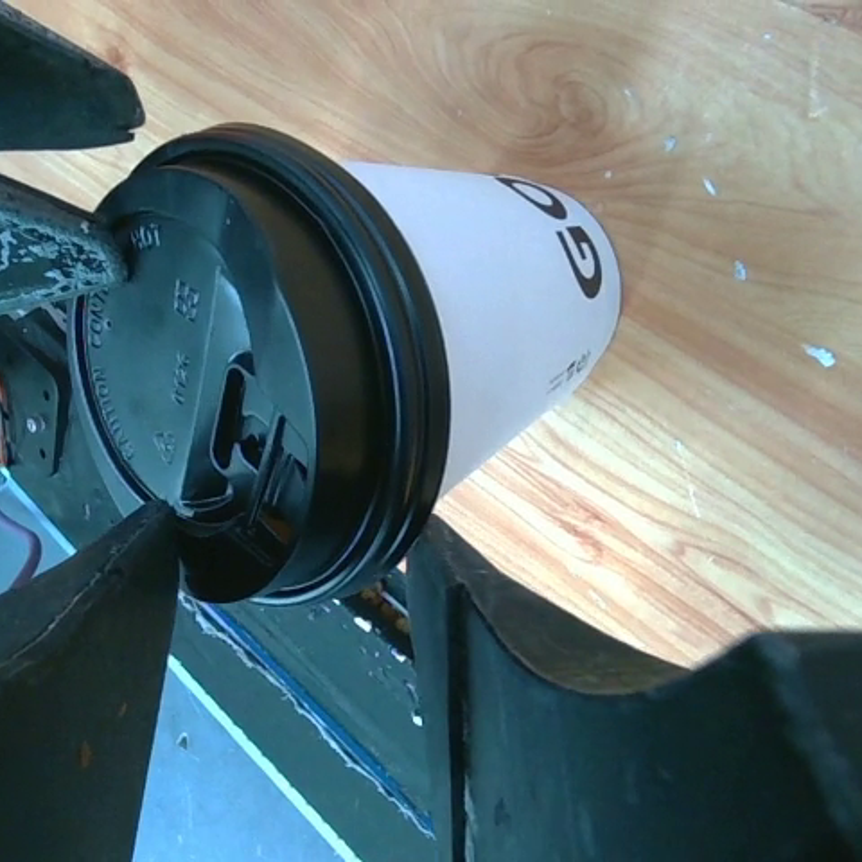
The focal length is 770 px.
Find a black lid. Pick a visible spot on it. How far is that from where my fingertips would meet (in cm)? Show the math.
Where the fingertips would meet: pixel (291, 520), depth ≈ 14.9 cm
Black lid: pixel (264, 360), depth ≈ 11.8 cm
Ahead = object depth - fingertip depth = 11.8 - 14.9 = -3.1 cm
Right of the fingertips ≈ -0.3 cm
Down from the fingertips ≈ -2.8 cm
Straight-line distance = √(ahead² + right² + down²) = √((-3.1)² + (-0.3)² + (-2.8)²) = 4.2 cm
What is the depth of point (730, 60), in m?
0.172
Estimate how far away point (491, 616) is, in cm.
8.9
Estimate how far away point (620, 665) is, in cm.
7.1
